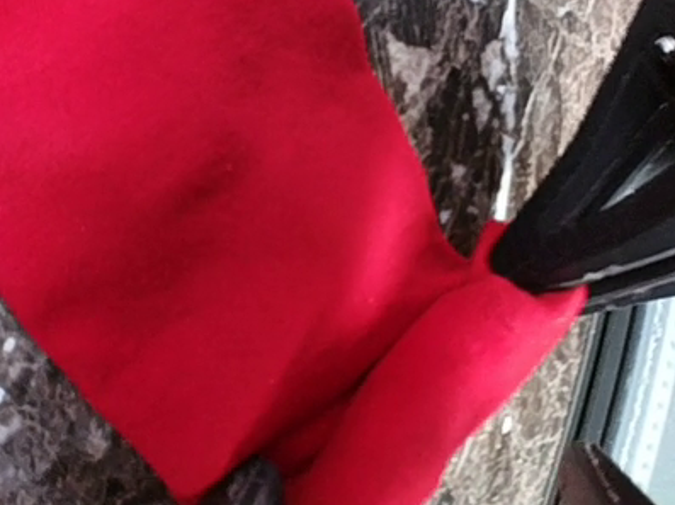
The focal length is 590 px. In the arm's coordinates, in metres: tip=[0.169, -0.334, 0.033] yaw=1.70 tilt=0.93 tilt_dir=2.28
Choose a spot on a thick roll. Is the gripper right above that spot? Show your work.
Thick roll: pixel (439, 391)
Going straight down, the gripper lands at: (414, 473)
Gap right in the picture ≈ 0.009 m
Gap up in the picture ≈ 0.013 m
Picture right, in the arm's axes = (cos(yaw), sin(yaw)) = (cos(1.70), sin(1.70)) = (-0.129, 0.992)
Picture up, in the arm's axes = (-sin(yaw), cos(yaw)) = (-0.992, -0.129)
Move = gap right · picture right + gap up · picture up = 0.009 · (-0.129, 0.992) + 0.013 · (-0.992, -0.129) = (-0.014, 0.007) m
New position = tip + move = (0.169, -0.334) + (-0.014, 0.007) = (0.155, -0.327) m
Length of the move = √((-0.014)² + 0.007²) = 0.016 m
Lined up (within 0.02 m)? 0.016 < 0.02, so yes
